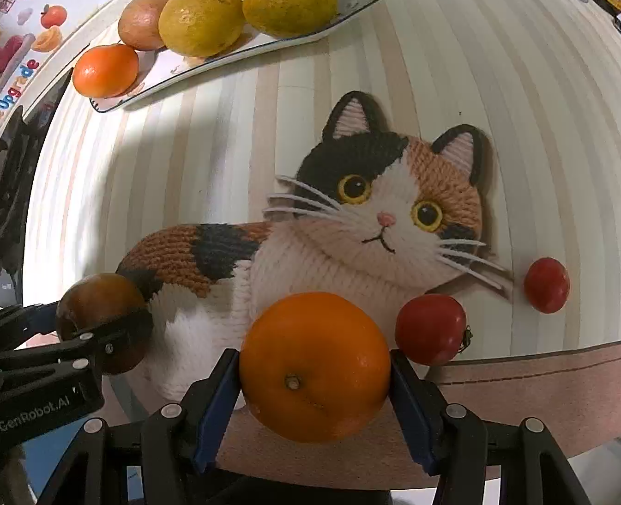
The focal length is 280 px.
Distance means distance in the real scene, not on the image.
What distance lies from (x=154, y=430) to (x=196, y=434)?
0.012 m

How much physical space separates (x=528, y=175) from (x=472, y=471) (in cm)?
15.1

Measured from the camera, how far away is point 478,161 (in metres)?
0.130

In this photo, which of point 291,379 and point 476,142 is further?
point 476,142

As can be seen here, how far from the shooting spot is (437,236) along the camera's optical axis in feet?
0.432

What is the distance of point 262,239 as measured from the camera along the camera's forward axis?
0.153 m

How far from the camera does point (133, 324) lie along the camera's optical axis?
0.128 metres

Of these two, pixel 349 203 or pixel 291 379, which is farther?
pixel 349 203

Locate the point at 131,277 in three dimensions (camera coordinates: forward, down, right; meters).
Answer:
(0.174, 0.015, -0.127)

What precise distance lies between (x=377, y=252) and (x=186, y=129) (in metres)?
0.156

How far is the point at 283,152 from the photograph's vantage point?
0.157m

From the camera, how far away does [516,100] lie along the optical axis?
0.127 meters

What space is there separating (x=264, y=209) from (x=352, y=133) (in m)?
0.064

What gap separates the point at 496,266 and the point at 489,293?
0.048ft

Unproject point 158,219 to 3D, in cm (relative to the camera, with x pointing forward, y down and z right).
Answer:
(17.3, -2.4, -10.2)

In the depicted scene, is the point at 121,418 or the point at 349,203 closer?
the point at 349,203

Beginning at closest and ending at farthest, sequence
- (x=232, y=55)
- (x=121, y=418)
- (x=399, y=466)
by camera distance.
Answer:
1. (x=399, y=466)
2. (x=232, y=55)
3. (x=121, y=418)

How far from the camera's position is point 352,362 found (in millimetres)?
90

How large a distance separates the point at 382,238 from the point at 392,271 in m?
0.017

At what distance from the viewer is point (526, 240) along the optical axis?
0.120 meters

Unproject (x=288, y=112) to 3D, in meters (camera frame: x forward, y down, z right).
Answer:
(0.159, -0.085, -0.013)

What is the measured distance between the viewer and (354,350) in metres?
0.092

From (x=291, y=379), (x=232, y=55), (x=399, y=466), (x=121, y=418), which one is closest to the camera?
(x=291, y=379)
